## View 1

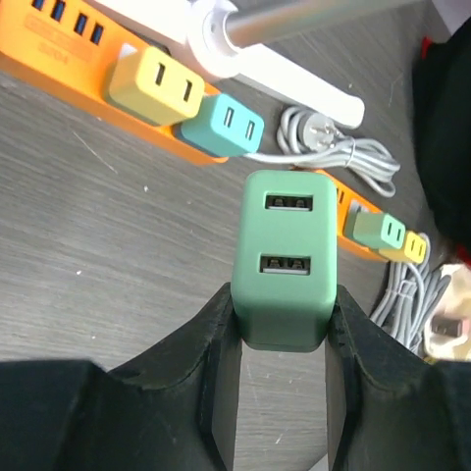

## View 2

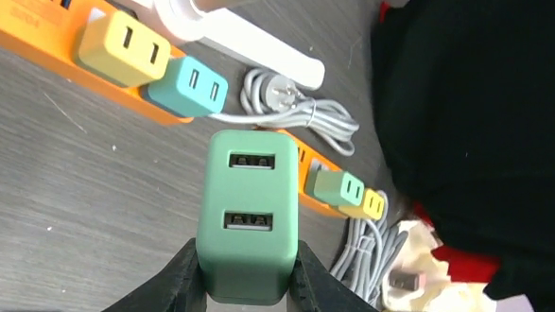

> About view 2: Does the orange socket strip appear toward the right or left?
left
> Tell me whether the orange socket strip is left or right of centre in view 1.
left
